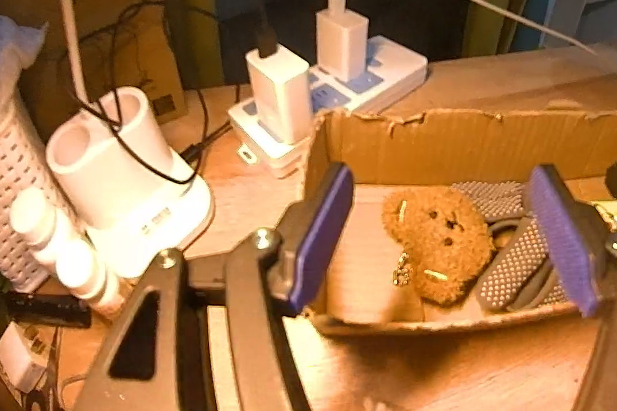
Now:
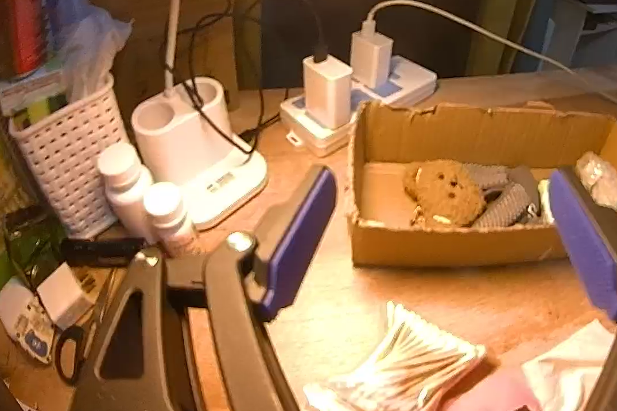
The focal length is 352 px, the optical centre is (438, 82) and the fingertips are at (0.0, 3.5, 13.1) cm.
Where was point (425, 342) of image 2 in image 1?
out of view
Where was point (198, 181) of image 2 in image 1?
[130, 221]
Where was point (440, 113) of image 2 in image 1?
[430, 122]
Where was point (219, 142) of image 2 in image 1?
[146, 173]
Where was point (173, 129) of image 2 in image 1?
[87, 163]
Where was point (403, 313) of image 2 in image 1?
out of view
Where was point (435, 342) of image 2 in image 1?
out of view
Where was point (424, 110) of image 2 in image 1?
[408, 119]
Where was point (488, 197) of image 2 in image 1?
[497, 233]
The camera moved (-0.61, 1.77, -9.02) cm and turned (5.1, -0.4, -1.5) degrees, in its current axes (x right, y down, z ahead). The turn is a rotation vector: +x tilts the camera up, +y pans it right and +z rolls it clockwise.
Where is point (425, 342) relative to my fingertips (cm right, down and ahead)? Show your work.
In image 1: out of view, so can't triangulate
Depth ≈ 16.2 cm
Right of the camera ≈ -0.7 cm
Down from the camera ≈ 15.0 cm
Offset = (right, down, depth) - fingertips = (-0.7, 15.0, 16.2) - (0.0, 3.5, 13.1) = (-0.7, 11.5, 3.1) cm
Between the fingers? no
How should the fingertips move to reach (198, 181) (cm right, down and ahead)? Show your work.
In image 1: (130, 221)
Lens distortion: too large to triangulate
Depth ≈ 23.9 cm
Right of the camera ≈ -20.4 cm
Down from the camera ≈ 8.4 cm
Offset = (right, down, depth) - fingertips = (-20.4, 8.4, 23.9) - (0.0, 3.5, 13.1) = (-20.4, 4.9, 10.8) cm
Between the fingers? no
